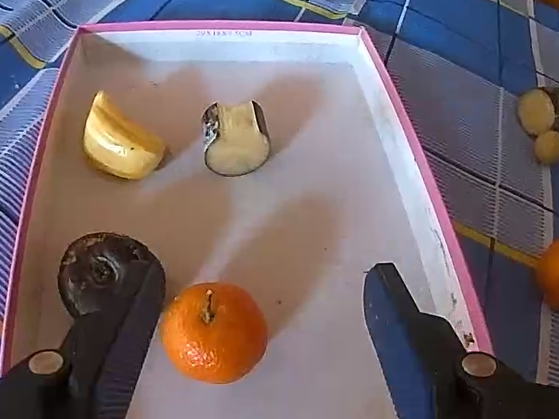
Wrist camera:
### To push the orange located at 214,330 closer to the yellow fruit wedge located at 121,148, which way in the camera image should the gripper shove it, left or right?
left

### If this photo were cut into a left photo and a right photo, which one, right or left, would the yellow fruit wedge located at 121,148 mostly be missing from?
right

### In pixel coordinates where y counts downward from the top row, which of the yellow fruit wedge located at 121,148 or the orange located at 214,330 has the smaller y value?
the yellow fruit wedge

